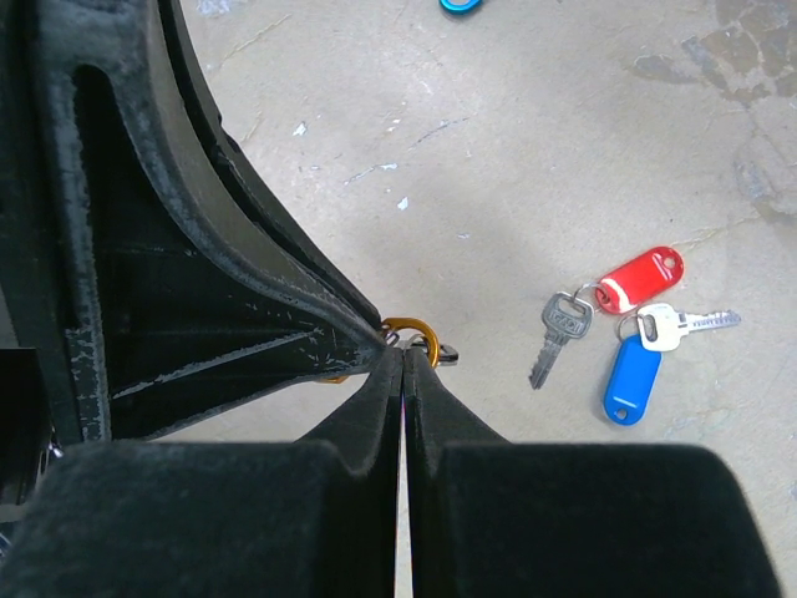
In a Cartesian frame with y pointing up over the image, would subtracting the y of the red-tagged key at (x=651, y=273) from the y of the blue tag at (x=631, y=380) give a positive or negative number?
negative
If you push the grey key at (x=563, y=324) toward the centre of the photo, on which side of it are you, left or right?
right
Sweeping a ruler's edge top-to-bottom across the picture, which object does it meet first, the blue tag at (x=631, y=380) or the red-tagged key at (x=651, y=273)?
the red-tagged key
